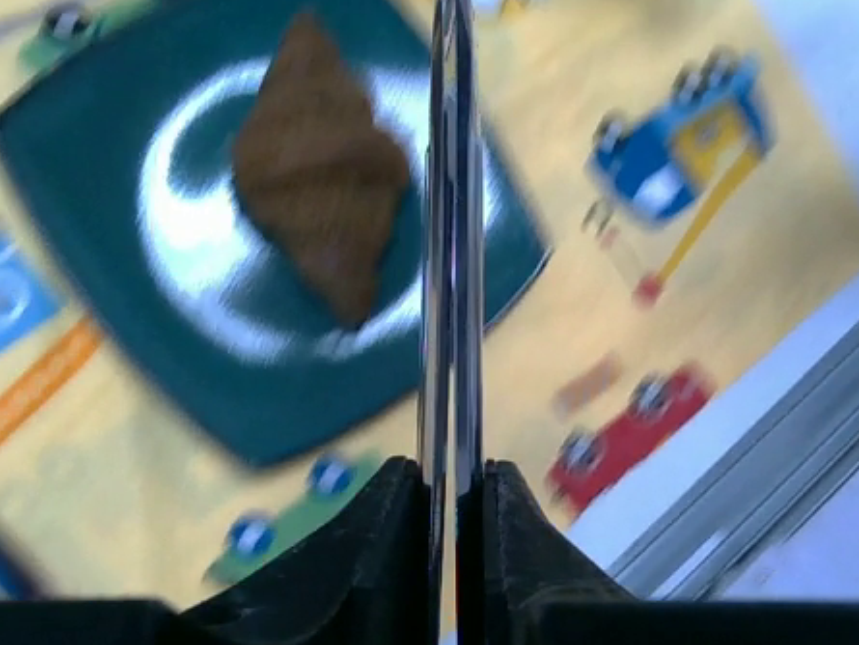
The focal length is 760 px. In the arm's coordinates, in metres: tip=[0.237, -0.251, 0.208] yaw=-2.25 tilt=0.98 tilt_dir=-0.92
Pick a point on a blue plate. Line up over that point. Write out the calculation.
Blue plate: at (114, 143)
Going straight down, the gripper lands at: (326, 452)
Offset right in the image ~ -0.085 m
Offset up in the image ~ 0.119 m
Image right, in the arm's axes = (cos(yaw), sin(yaw)) = (cos(-2.25), sin(-2.25)) = (-0.628, -0.778)
Image up, in the arm's axes = (-sin(yaw), cos(yaw)) = (0.778, -0.628)
Move = offset right * image right + offset up * image up = -0.085 * (-0.628, -0.778) + 0.119 * (0.778, -0.628) = (0.146, -0.009) m
Goal = tip + move = (0.237, -0.251) + (0.146, -0.009) = (0.383, -0.260) m
Length of the move = sqrt(0.146**2 + (-0.009)**2) = 0.146 m
Lined up already (within 0.02 m)? 0.146 >= 0.02, so no
